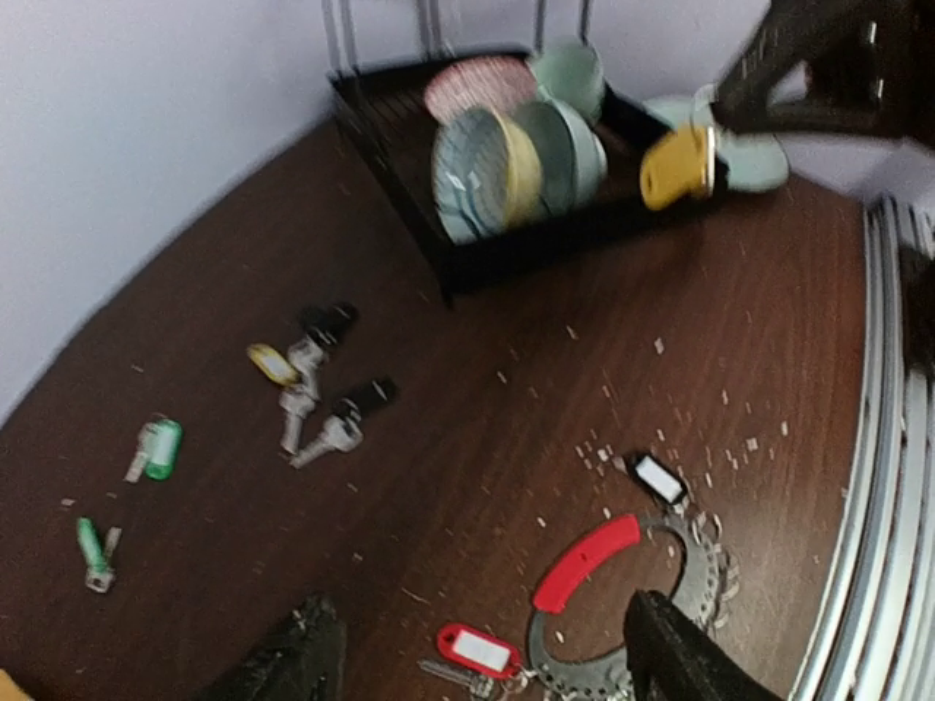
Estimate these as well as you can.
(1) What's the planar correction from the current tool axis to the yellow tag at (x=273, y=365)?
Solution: left: 16.7 centimeters and down: 6.5 centimeters
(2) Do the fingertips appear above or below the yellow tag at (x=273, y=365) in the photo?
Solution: below
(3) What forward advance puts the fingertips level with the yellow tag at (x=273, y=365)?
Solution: 26.0 centimeters
